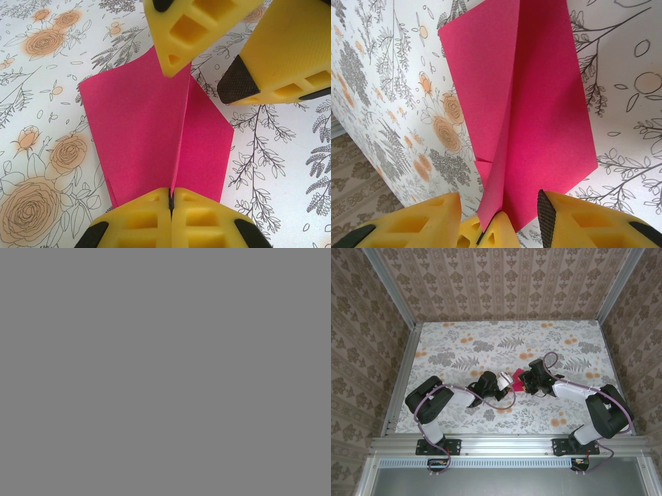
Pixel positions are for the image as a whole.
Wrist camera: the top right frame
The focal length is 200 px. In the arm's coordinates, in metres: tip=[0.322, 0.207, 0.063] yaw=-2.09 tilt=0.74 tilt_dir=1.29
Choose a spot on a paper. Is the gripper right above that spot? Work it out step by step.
Paper: pixel (548, 113)
Spot straight below the gripper: (542, 157)
Gap right in the image ≈ -0.002 m
Gap up in the image ≈ 0.026 m
Image right, in the arm's axes = (cos(yaw), sin(yaw)) = (cos(-2.09), sin(-2.09)) = (-0.496, -0.868)
Image up, in the arm's axes = (-sin(yaw), cos(yaw)) = (0.868, -0.496)
Move = gap right × image right + gap up × image up = -0.002 × (-0.496, -0.868) + 0.026 × (0.868, -0.496) = (0.024, -0.011) m
Target = tip + move = (0.322, 0.207) + (0.024, -0.011) = (0.346, 0.196) m
Length of the move = √(0.024² + (-0.011)²) = 0.026 m
Lined up (within 0.02 m)? 0.026 ≥ 0.02, so no
